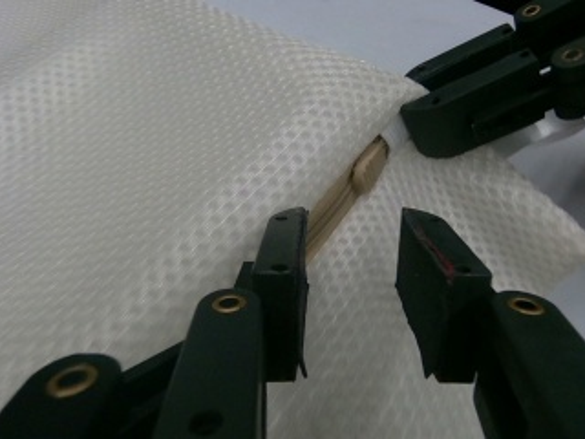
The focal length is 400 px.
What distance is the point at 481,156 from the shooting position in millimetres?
135

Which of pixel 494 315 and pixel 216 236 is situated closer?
pixel 494 315

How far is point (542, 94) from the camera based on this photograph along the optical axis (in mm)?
114

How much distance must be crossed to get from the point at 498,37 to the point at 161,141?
0.128 metres

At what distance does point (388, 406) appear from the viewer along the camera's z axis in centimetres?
9.7

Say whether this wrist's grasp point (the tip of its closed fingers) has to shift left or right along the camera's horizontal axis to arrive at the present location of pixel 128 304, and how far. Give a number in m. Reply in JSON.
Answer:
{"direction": "left", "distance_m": 0.052}

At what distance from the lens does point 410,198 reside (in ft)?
0.421

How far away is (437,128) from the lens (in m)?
0.128

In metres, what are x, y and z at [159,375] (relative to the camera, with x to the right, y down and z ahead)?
(-0.021, 0.025, 0.064)

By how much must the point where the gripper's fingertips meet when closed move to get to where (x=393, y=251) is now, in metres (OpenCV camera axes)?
(0.015, 0.002, 0.006)

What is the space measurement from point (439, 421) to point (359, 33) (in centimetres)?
23.4

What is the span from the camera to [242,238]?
0.097 metres

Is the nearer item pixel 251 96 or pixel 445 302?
pixel 445 302

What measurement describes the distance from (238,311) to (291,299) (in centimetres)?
1.1

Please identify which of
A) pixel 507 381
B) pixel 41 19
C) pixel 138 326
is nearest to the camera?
pixel 507 381

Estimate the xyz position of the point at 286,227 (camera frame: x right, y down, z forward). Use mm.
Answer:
(-1, 2, 90)

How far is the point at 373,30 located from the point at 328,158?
0.625 feet

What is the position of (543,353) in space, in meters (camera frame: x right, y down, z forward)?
(0.036, 0.019, 0.054)

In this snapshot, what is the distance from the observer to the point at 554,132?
5.08 inches

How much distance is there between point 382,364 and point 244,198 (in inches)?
2.19

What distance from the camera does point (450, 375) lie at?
72 millimetres

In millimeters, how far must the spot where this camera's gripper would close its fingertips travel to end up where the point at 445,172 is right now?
48

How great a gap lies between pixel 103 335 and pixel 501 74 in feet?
0.421

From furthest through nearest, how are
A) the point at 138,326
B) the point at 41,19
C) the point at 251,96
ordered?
the point at 41,19, the point at 251,96, the point at 138,326

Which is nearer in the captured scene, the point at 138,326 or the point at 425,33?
the point at 138,326

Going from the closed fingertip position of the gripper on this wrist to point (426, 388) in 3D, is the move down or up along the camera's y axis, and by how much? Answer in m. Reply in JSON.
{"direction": "down", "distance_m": 0.036}

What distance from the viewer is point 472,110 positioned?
0.123 metres
